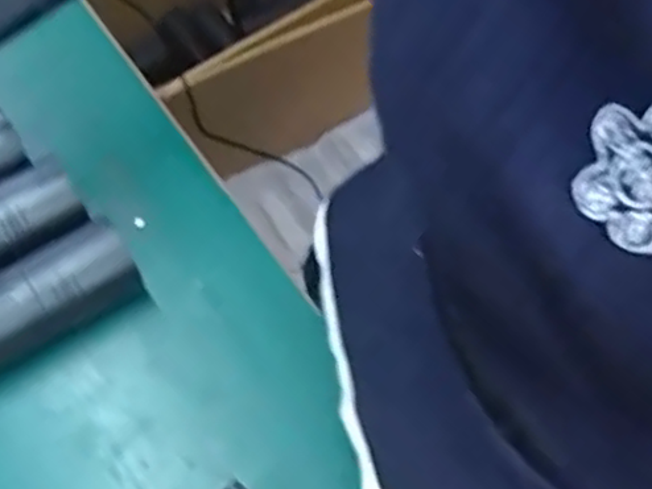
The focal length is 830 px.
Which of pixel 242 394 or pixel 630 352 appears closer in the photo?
pixel 630 352

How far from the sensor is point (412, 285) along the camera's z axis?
387 mm

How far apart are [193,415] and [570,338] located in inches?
13.73

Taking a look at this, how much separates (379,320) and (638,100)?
24.8cm

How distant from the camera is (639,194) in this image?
0.691 ft

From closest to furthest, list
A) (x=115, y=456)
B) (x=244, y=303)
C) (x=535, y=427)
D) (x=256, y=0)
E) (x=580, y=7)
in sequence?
(x=580, y=7) < (x=535, y=427) < (x=115, y=456) < (x=244, y=303) < (x=256, y=0)

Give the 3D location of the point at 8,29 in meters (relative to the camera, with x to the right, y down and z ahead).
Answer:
(-0.177, -0.120, 0.449)

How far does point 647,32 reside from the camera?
196 millimetres

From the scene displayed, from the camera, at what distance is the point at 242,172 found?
124.4cm

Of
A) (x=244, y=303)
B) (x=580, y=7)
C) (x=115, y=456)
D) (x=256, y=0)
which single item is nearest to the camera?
(x=580, y=7)

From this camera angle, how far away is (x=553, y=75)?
221 mm

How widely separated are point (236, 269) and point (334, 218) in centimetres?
10.7

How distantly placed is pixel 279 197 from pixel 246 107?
145 millimetres

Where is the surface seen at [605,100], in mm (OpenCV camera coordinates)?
(68, -35, 211)

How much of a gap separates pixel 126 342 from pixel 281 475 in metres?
0.134

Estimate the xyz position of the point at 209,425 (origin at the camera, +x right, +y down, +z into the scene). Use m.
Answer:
(-0.077, 0.118, 0.540)

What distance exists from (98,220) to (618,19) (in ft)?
1.328

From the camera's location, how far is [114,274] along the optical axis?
1.754 ft

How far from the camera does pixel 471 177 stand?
241 mm

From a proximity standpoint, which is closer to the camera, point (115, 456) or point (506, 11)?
point (506, 11)

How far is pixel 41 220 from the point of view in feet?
1.779

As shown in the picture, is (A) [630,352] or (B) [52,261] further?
(B) [52,261]

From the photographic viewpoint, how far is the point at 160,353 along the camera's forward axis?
55.1cm
